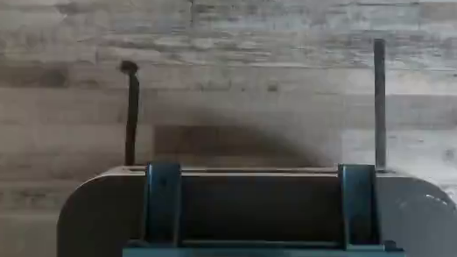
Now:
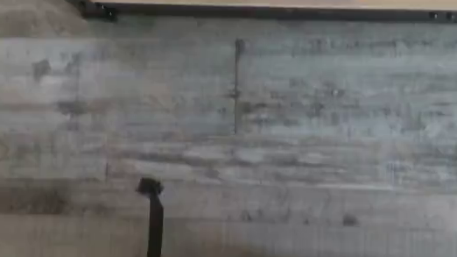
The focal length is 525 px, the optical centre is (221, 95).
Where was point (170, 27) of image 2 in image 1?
out of view
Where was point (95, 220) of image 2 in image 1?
[89, 91]
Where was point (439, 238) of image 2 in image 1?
[334, 99]
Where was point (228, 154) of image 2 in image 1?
[187, 43]
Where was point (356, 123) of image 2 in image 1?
[279, 19]
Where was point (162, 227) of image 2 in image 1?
[138, 96]
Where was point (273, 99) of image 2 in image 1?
[220, 2]
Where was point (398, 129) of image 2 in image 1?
[308, 23]
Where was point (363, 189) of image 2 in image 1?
[283, 66]
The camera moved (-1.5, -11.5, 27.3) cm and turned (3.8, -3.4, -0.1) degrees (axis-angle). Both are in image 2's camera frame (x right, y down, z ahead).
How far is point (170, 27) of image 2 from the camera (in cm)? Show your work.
In image 1: out of view, so can't triangulate
Depth ~ 74.9 cm
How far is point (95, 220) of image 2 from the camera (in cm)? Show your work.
In image 1: (89, 91)
Lens distortion: small
Corrected for the turn = (89, 91) rotated by (-3.8, 3.4, 0.1) degrees = (121, 125)
Shift in y = 125 - 220 = -95 px
Pixels from centre = 125 - 95 = 30 px
Depth = (focal length * move down - pixels from centre * move ahead) / shift = (525 * (-11.5) - 30 * 27.3) / (-95) = (-6037.5 - 819) / (-95) = -6856.5 / (-95) = 72.2 cm
